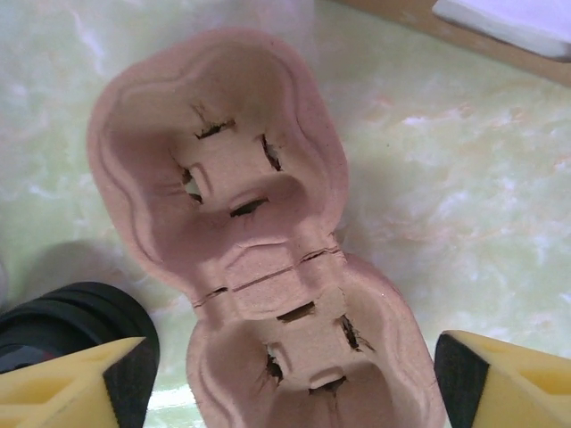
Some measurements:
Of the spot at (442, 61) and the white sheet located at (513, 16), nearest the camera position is the white sheet located at (513, 16).
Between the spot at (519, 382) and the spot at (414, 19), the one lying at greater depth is the spot at (414, 19).
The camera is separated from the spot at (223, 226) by 18 centimetres.
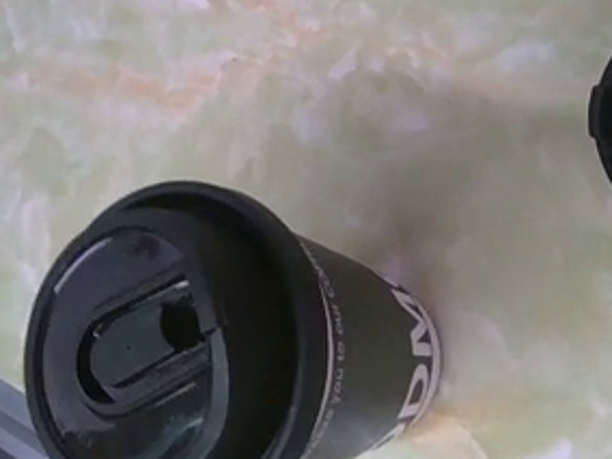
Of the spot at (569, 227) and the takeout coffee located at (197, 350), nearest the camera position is the takeout coffee located at (197, 350).
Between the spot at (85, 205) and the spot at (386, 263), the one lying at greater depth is the spot at (85, 205).
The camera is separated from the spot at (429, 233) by 31 centimetres.
